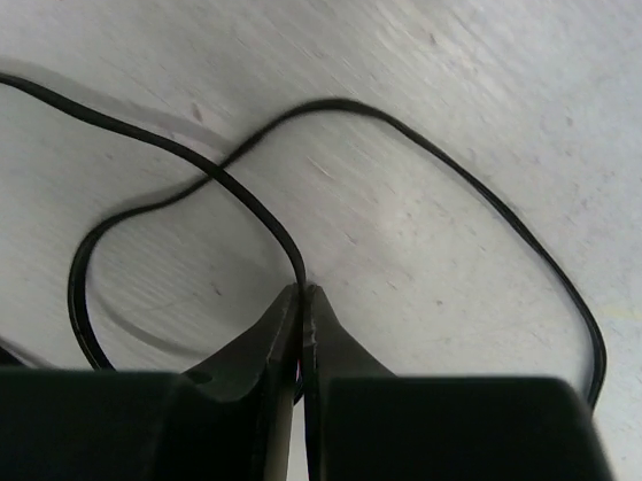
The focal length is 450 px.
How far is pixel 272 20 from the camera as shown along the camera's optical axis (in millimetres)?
111

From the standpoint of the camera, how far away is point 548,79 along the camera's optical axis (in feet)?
0.387

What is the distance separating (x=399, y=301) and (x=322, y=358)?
0.230 ft

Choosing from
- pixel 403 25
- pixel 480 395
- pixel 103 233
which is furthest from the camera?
pixel 103 233

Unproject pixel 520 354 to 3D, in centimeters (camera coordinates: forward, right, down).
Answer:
(16.3, 7.3, 4.2)

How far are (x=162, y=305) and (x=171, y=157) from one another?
52 millimetres

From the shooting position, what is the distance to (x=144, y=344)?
0.520 ft

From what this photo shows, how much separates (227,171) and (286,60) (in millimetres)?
35

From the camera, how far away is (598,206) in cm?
13.5

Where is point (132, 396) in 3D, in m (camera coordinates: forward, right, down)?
(0.033, -0.014, 0.012)

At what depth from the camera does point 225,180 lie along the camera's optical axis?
0.424 feet

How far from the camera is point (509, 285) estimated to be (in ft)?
0.487

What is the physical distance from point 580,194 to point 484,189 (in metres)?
0.030

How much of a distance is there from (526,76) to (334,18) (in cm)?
5.2

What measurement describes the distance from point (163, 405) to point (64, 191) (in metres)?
0.120

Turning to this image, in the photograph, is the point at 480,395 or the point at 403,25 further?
the point at 403,25

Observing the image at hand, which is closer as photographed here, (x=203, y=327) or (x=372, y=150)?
(x=372, y=150)

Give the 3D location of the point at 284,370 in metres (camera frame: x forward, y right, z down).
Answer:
(0.080, -0.007, 0.023)

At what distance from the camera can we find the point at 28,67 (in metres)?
0.115

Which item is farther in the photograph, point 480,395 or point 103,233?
point 103,233

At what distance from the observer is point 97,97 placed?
11.9cm

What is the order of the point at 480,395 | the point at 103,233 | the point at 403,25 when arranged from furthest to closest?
the point at 103,233 > the point at 403,25 > the point at 480,395

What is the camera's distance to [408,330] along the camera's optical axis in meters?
0.156
